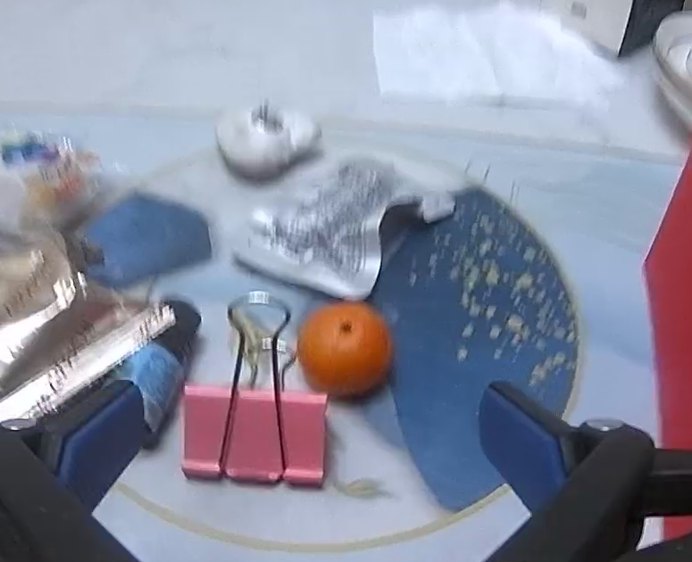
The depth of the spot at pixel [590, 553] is 0.07 m.
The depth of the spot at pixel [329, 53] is 0.48 m.
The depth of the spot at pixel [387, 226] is 0.32 m.
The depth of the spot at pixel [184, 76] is 0.45 m.
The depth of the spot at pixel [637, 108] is 0.45 m.
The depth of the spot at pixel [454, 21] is 0.52 m.
